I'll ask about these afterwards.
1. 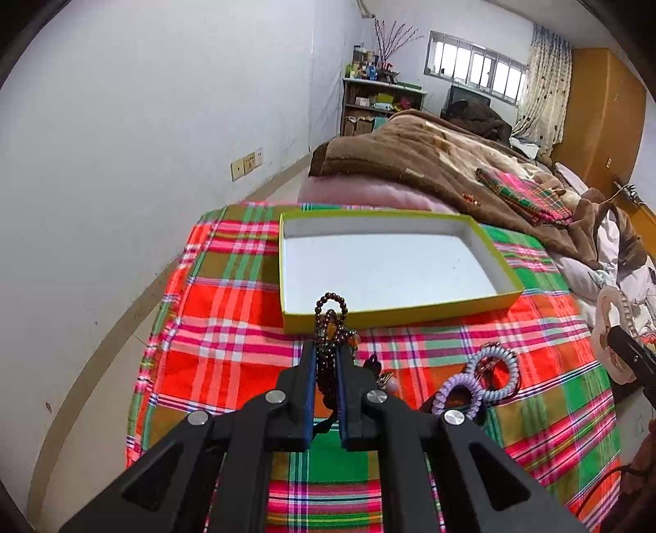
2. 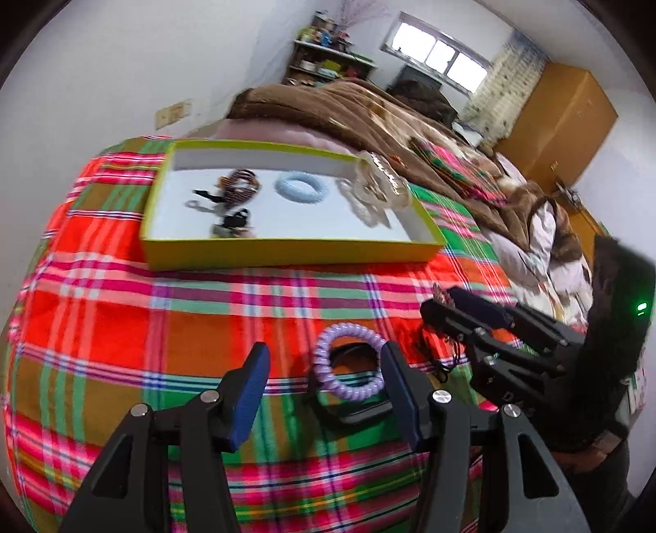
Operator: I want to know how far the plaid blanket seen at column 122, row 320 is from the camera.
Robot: 123 mm
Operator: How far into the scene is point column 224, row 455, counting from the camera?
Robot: 107 mm
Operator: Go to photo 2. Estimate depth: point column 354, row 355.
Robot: 169 mm
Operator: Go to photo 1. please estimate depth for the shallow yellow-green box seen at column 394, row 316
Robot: 214 mm
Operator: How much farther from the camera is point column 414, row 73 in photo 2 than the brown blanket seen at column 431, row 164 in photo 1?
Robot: 1133 mm
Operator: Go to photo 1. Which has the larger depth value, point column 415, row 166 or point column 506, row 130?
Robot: point column 506, row 130
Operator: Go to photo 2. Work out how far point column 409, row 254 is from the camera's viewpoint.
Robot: 238 mm
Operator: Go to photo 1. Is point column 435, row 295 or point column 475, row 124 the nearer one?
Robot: point column 435, row 295
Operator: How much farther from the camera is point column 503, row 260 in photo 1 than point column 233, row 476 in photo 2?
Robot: 167 mm
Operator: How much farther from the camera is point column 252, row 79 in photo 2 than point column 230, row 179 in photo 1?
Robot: 219 mm
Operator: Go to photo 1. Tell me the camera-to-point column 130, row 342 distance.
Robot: 699 mm
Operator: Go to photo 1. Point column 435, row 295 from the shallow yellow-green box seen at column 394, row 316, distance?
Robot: 78 mm
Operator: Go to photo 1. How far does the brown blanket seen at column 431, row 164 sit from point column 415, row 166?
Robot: 72 mm
